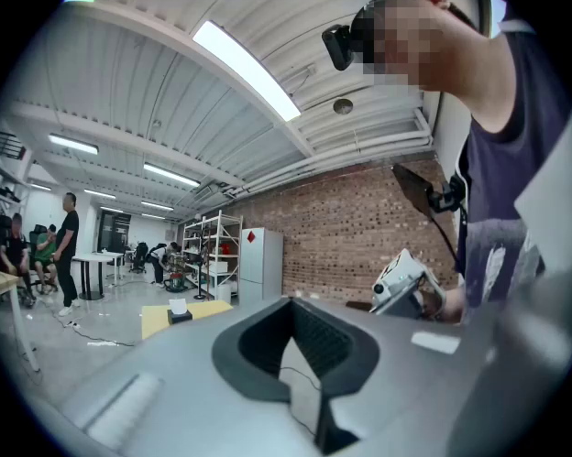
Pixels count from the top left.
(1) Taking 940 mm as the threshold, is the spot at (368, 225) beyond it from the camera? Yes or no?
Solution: Yes
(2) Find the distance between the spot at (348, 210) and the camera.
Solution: 194.1 cm
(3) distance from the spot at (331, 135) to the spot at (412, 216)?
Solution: 165.7 cm
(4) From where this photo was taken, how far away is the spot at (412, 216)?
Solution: 140.9 cm
